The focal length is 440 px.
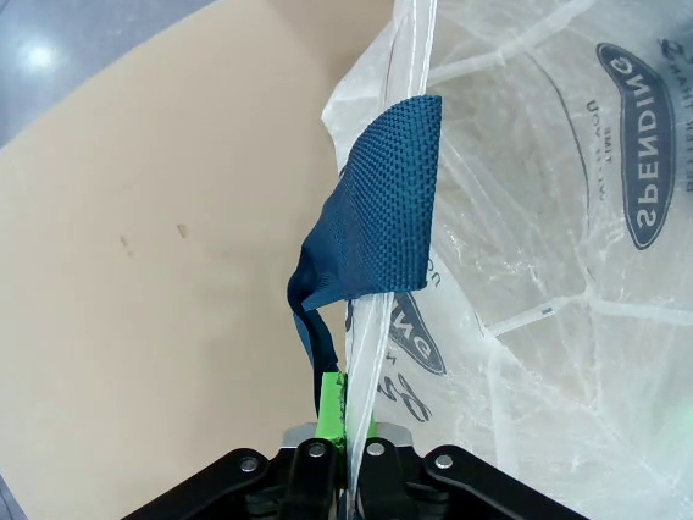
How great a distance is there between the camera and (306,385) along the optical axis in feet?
1.211

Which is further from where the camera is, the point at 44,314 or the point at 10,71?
the point at 10,71

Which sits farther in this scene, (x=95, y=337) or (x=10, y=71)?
(x=10, y=71)

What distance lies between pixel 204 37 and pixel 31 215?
0.247m

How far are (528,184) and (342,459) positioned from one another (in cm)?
32.9

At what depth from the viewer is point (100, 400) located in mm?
369

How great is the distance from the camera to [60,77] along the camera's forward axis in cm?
124.6

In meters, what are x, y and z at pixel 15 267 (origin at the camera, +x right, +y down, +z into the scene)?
(-0.344, 0.003, 0.368)

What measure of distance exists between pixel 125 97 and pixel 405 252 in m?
0.383

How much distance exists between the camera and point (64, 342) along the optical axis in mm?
368

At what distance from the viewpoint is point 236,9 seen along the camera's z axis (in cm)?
36.9

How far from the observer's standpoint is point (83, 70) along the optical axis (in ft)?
4.089

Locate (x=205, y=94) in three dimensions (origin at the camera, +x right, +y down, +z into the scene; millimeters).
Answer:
(-128, -151, 369)

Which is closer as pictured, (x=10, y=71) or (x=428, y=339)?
(x=428, y=339)

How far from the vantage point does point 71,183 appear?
0.369m

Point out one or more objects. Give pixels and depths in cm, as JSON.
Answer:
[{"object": "navy strap", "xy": [366, 203], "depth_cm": 10.7}]

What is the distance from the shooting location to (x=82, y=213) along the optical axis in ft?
1.210

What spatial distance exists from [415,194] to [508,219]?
0.298 meters
